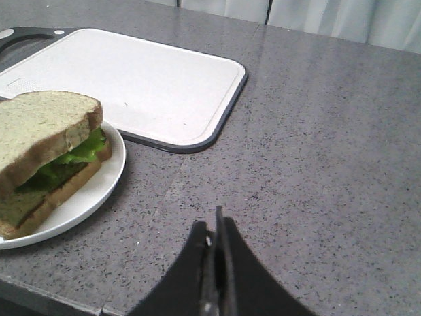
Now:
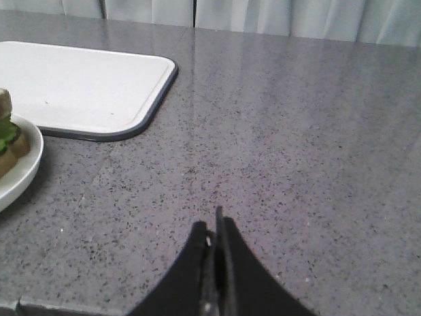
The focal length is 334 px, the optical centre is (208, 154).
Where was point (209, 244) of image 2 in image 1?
on the gripper
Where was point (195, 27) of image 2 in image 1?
[267, 24]
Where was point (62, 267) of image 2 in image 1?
[137, 282]
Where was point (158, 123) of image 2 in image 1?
[225, 138]
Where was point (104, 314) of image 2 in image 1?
out of view
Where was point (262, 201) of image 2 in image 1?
[322, 242]
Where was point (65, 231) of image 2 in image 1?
[141, 245]
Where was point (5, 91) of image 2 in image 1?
[98, 103]
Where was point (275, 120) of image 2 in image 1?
[342, 148]
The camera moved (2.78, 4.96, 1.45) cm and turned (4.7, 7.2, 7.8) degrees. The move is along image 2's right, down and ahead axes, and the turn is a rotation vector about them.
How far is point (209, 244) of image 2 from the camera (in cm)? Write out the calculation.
In image 1: it moves with the camera, so can't triangulate
Depth ≈ 9.5 cm
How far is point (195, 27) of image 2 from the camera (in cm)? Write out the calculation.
In image 1: (267, 24)
Lens distortion: small
Corrected for the turn = (267, 24) rotated by (-4.7, -7.2, -7.8) degrees = (208, 52)
Disparity in y = 52 - 27 = 25 px
Pixels from centre = 52 - 154 = -102 px
Depth = (focal length × move down - pixels from centre × move ahead) / disparity = (334 × 4.96 - (-102) × 1.45) / 25 = (1656.64 - (-147.9)) / 25 = 1804.54 / 25 = 72.2 cm
